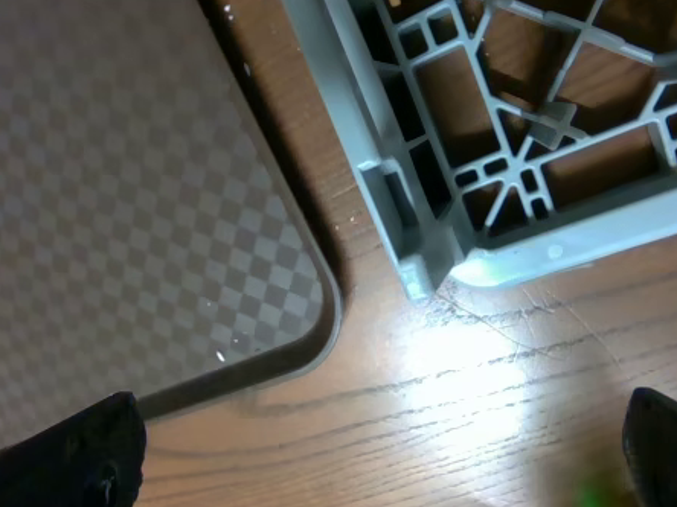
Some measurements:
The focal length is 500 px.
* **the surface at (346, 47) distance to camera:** 143 millimetres
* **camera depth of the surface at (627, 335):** 236 millimetres
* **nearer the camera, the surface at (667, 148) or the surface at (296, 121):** the surface at (667, 148)
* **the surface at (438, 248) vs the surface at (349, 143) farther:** the surface at (438, 248)
